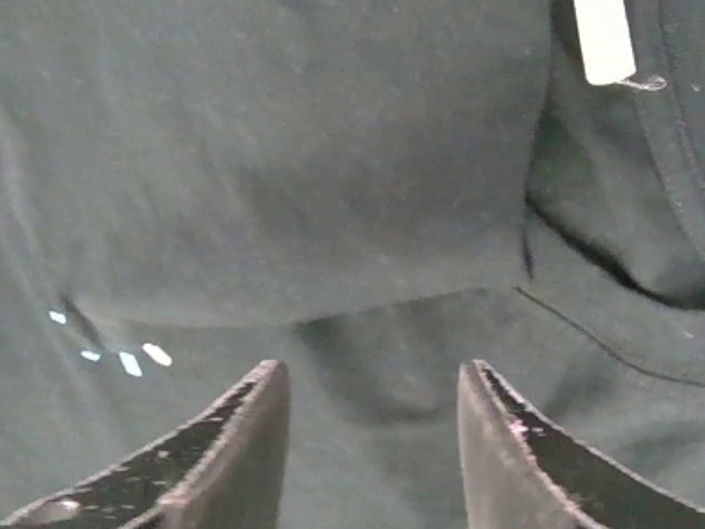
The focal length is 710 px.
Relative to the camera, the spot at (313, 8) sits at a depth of 19.8 cm.
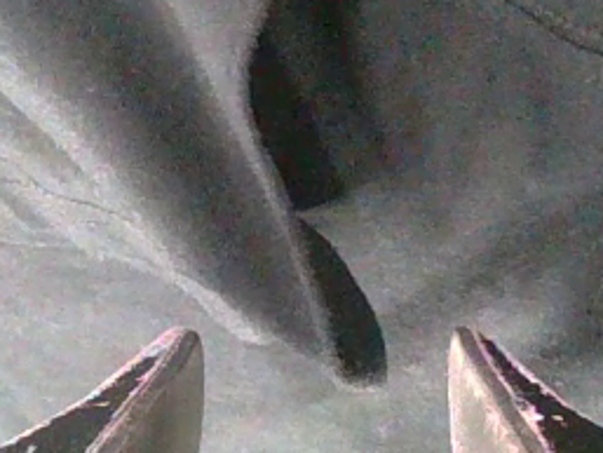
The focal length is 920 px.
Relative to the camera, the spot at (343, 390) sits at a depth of 20.2 cm.
